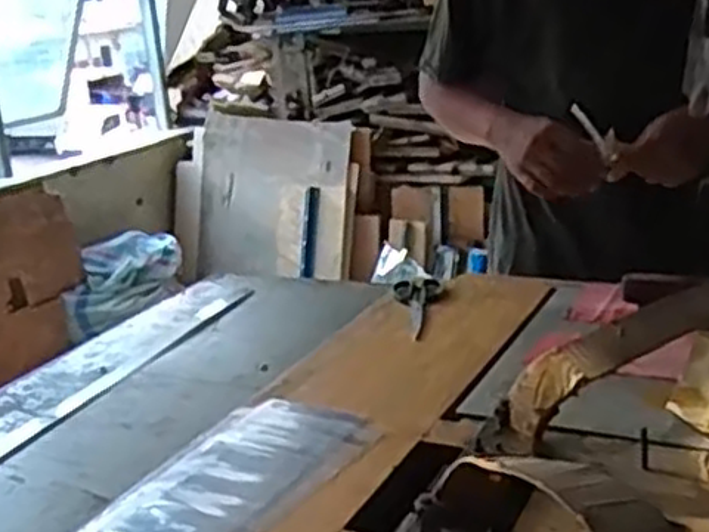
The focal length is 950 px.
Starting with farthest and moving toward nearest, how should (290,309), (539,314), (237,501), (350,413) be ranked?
(290,309)
(539,314)
(350,413)
(237,501)

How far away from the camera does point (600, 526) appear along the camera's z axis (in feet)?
1.756

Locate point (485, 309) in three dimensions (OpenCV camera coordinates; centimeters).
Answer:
(17.0, 5.7, 124.3)

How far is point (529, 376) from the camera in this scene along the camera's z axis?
84.4 centimetres

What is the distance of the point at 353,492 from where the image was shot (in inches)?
33.62

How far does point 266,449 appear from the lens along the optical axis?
3.056ft

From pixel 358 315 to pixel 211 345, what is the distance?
199 millimetres

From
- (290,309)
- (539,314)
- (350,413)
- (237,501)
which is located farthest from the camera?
(290,309)

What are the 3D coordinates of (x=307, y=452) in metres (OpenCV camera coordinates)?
(-0.045, 0.180, 0.919)

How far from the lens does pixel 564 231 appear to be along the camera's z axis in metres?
1.350

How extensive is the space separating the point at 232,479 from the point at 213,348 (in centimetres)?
38.0

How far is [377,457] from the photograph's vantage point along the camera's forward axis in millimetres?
909

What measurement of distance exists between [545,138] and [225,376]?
522 mm

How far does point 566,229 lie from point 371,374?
42.2 centimetres

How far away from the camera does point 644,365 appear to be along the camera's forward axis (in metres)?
1.044

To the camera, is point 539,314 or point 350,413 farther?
point 539,314

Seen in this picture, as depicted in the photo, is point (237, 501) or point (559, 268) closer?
point (237, 501)

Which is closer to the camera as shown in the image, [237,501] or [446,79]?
[237,501]

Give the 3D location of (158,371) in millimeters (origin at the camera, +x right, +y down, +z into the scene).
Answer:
(-244, 132, 1186)

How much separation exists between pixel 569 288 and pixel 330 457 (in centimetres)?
52.7

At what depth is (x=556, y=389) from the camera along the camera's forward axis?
0.824 m

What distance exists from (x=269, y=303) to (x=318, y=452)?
49.8 cm

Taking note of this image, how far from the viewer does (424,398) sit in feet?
3.325
